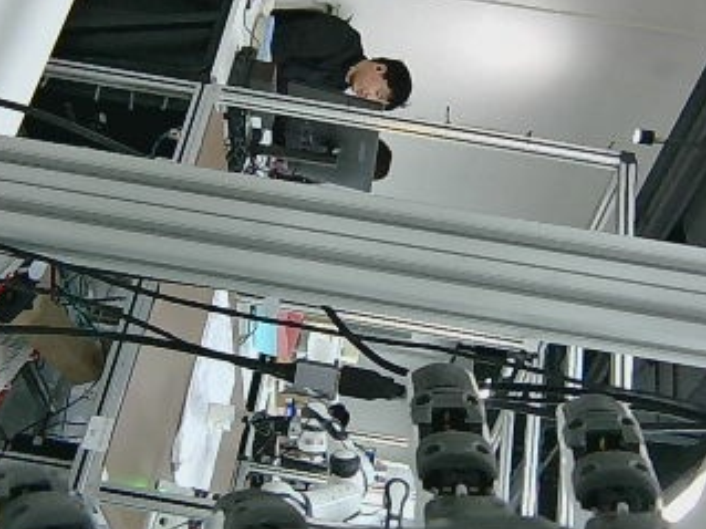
1. From where the camera sits, does the point at 481,434 lie nearer than the point at 293,229? Return a boolean.
True
2. The point at 156,209 is how far from the camera? I need it in mm. Leave out the unit.
560
3. Of the two, the point at 246,98 and the point at 162,164, which is closest to the camera?
point at 162,164
4. Is it the point at 620,490 or the point at 162,34 that's farther from the camera?
point at 162,34
5. Not the pixel distance, the real one: how far is the point at 162,164 from the point at 246,98? I need it in mm. Leave out the unit.
2225
